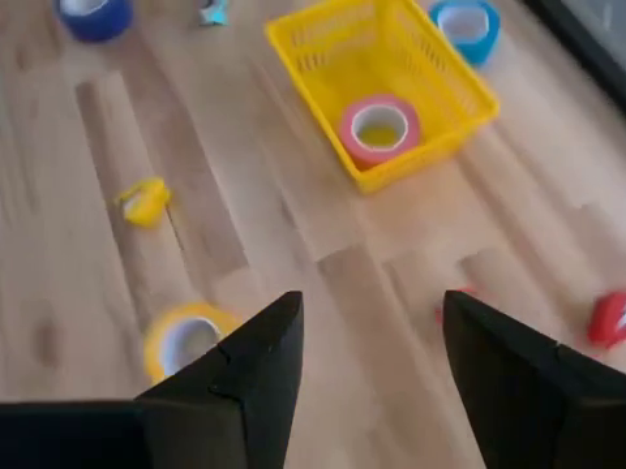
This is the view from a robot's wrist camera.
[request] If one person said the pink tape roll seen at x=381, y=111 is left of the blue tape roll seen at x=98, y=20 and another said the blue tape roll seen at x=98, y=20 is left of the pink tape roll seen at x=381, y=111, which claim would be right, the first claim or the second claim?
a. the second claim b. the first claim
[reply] a.
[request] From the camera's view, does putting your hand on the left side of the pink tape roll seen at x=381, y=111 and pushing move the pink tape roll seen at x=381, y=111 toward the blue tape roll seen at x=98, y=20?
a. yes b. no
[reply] b.
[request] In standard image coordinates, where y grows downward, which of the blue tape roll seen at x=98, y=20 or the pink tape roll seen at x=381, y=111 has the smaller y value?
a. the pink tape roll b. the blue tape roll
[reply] b.
